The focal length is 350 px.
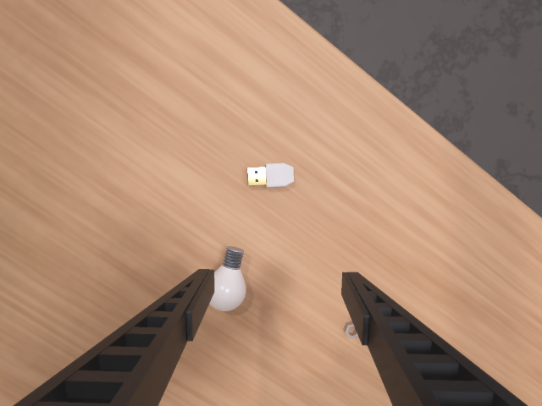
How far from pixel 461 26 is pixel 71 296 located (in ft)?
4.43

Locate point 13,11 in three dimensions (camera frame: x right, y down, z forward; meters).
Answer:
(-0.154, -0.115, 0.208)

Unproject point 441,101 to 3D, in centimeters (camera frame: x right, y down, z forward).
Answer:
(56.8, -33.9, 115.5)

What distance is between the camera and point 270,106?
23.0 cm

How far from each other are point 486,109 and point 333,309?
1220mm

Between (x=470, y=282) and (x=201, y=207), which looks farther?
(x=470, y=282)

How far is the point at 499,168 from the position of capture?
119.6 centimetres

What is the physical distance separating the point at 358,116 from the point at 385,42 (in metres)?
1.04

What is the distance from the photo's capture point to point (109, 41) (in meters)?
0.22

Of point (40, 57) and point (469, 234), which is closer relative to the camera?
point (40, 57)

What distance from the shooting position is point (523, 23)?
1.17 meters

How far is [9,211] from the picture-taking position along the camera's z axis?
0.22 m

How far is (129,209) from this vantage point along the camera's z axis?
225 mm

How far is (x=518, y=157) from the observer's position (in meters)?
1.20

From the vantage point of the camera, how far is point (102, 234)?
22.4cm

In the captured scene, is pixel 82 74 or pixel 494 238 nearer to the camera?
pixel 82 74

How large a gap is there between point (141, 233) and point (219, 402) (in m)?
0.13

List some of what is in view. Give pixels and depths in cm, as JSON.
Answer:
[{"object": "bulb", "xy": [229, 282], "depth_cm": 21.2}, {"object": "nut", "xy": [347, 327], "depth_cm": 24.2}, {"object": "plug", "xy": [271, 175], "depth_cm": 22.5}]
